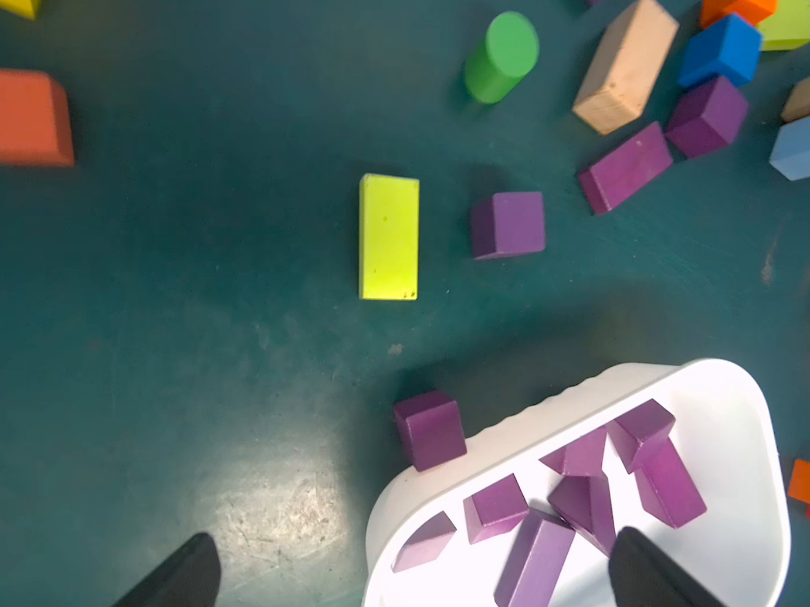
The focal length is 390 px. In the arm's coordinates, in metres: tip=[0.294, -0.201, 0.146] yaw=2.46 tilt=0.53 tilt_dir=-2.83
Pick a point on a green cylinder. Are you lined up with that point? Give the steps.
Green cylinder: at (504, 58)
Going straight down, the gripper lands at: (342, 404)
Gap right in the picture ≈ 0.079 m
Gap up in the picture ≈ 0.168 m
Picture right, in the arm's axes = (cos(yaw), sin(yaw)) = (cos(2.46), sin(2.46)) = (-0.777, 0.630)
Picture up, in the arm's axes = (-sin(yaw), cos(yaw)) = (-0.630, -0.777)
Move = gap right × picture right + gap up × picture up = 0.079 × (-0.777, 0.630) + 0.168 × (-0.630, -0.777) = (-0.167, -0.081) m
Goal = tip + move = (0.294, -0.201) + (-0.167, -0.081) = (0.127, -0.282) m
Distance to move = √((-0.167)² + (-0.081)²) = 0.186 m
Lined up (within 0.02 m)? 0.186 ≥ 0.02, so no
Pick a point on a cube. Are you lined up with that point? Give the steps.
Cube: at (508, 217)
Going straight down, the gripper lands at: (342, 404)
Gap right in the picture ≈ 0.084 m
Gap up in the picture ≈ 0.094 m
Picture right, in the arm's axes = (cos(yaw), sin(yaw)) = (cos(2.46), sin(2.46)) = (-0.777, 0.630)
Picture up, in the arm's axes = (-sin(yaw), cos(yaw)) = (-0.630, -0.777)
Move = gap right × picture right + gap up × picture up = 0.084 × (-0.777, 0.630) + 0.094 × (-0.630, -0.777) = (-0.124, -0.020) m
Goal = tip + move = (0.294, -0.201) + (-0.124, -0.020) = (0.170, -0.221) m
Distance to move = √((-0.124)² + (-0.020)²) = 0.126 m
Lined up (within 0.02 m)? 0.126 ≥ 0.02, so no
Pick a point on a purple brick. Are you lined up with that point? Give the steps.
Purple brick: at (531, 573)
Going straight down, the gripper lands at: (342, 404)
Gap right in the picture ≈ 0.112 m
Gap up in the picture ≈ -0.103 m
Picture right, in the arm's axes = (cos(yaw), sin(yaw)) = (cos(2.46), sin(2.46)) = (-0.777, 0.630)
Picture up, in the arm's axes = (-sin(yaw), cos(yaw)) = (-0.630, -0.777)
Move = gap right × picture right + gap up × picture up = 0.112 × (-0.777, 0.630) + (-0.103) × (-0.630, -0.777) = (-0.022, 0.151) m
Goal = tip + move = (0.294, -0.201) + (-0.022, 0.151) = (0.272, -0.050) m
Distance to move = √((-0.022)² + 0.151²) = 0.153 m
Lined up (within 0.02 m)? 0.153 ≥ 0.02, so no
